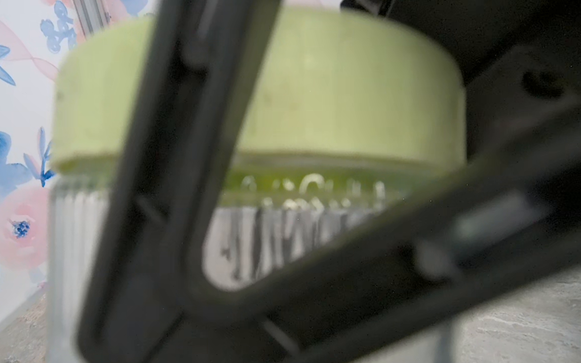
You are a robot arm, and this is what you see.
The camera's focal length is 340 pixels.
1. Depth reading at the spot at <15, 296>?
46.0 cm
2. Depth reading at the spot at <0, 1>?
45.3 cm
3. Depth reading at the spot at <10, 349>?
37.2 cm
4. Depth reading at the spot at <521, 301>?
40.9 cm
5. Depth reading at the spot at <39, 349>?
37.0 cm
6. Depth reading at the spot at <7, 16>?
46.2 cm
7. Estimate the distance from the camera to the spot at <2, 323>.
41.7 cm
